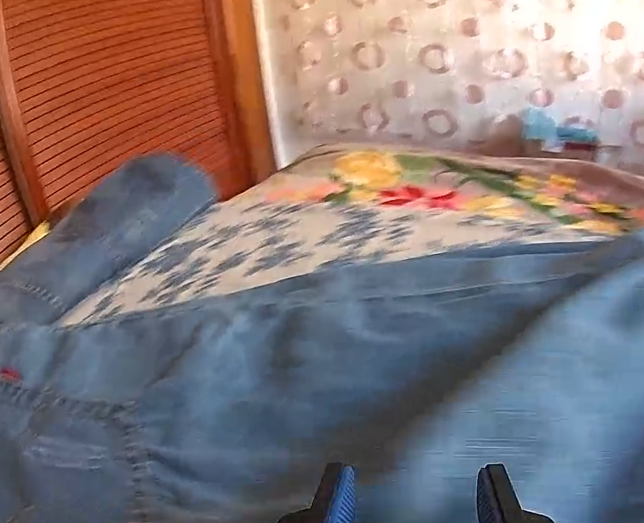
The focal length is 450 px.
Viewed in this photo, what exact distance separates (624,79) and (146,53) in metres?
1.776

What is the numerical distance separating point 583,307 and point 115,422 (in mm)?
249

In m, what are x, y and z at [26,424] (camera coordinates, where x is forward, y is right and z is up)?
(0.236, -0.189, -0.085)

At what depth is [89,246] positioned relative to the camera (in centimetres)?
44.4

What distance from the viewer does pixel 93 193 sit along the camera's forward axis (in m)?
0.511

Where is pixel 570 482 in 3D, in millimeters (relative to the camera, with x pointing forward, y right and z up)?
(144, 93, -81)

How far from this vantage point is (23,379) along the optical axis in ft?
0.897

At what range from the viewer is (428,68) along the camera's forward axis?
6.581 feet

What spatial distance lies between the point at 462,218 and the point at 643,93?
1.808 metres

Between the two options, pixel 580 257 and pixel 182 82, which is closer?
pixel 580 257

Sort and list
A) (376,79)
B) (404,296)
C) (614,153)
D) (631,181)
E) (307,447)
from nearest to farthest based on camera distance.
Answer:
1. (307,447)
2. (404,296)
3. (631,181)
4. (614,153)
5. (376,79)

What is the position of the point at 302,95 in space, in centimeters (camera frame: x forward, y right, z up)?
(238.0, -12.9, 88.5)

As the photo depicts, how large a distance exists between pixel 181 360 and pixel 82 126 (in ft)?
3.168

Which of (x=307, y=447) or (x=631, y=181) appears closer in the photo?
(x=307, y=447)

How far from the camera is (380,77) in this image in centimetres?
213.8

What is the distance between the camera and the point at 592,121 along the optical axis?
1744mm

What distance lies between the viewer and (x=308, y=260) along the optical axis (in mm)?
369

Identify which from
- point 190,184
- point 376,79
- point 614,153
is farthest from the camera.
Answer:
point 376,79

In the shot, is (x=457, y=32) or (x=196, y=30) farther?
(x=457, y=32)

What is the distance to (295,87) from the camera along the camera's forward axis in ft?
7.811

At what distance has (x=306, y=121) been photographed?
2.438m

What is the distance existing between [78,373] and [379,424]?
0.204 meters

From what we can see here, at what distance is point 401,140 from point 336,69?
497 millimetres
